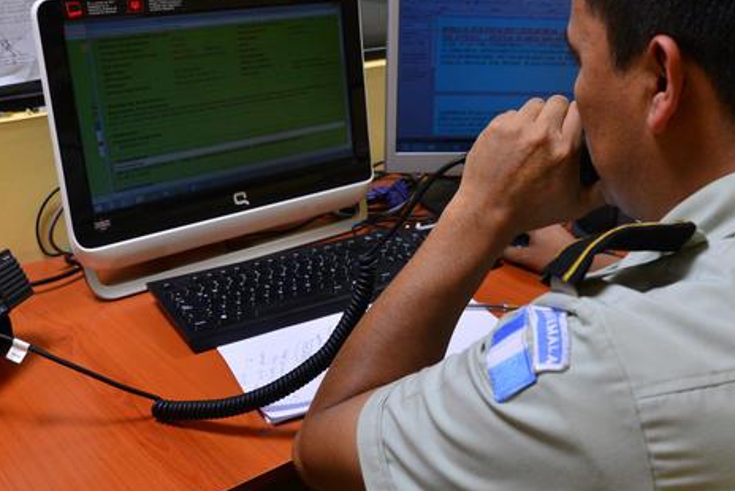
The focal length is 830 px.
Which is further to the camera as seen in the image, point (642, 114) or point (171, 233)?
point (171, 233)

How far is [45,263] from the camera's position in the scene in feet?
4.61

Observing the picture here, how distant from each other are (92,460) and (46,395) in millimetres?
162

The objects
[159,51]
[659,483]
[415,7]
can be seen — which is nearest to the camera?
[659,483]

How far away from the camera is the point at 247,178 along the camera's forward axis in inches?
53.6

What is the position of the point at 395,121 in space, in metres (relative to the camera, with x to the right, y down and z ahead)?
(0.05, -0.23, 1.53)

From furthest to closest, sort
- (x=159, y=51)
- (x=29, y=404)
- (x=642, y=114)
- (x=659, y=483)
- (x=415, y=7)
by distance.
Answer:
1. (x=415, y=7)
2. (x=159, y=51)
3. (x=29, y=404)
4. (x=642, y=114)
5. (x=659, y=483)

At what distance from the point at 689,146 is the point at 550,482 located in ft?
1.09

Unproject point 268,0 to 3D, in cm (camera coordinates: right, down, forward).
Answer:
(-15, -38, 130)

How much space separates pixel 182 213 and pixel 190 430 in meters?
0.43

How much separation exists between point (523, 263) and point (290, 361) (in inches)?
19.2

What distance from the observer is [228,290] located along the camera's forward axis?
1215 mm

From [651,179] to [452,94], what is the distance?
0.80 m

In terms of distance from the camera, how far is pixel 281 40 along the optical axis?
134 cm

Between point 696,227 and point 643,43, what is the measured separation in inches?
6.5

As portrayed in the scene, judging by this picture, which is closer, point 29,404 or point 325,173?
point 29,404

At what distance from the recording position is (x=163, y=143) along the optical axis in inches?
49.7

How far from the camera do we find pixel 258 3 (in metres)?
1.30

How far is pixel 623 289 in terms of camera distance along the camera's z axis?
2.20ft

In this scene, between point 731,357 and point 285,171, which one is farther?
point 285,171

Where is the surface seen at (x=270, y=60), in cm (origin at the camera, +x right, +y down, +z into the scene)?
(-15, -29, 133)

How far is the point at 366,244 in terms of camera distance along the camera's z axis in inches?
54.1

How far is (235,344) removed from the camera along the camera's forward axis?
1132mm
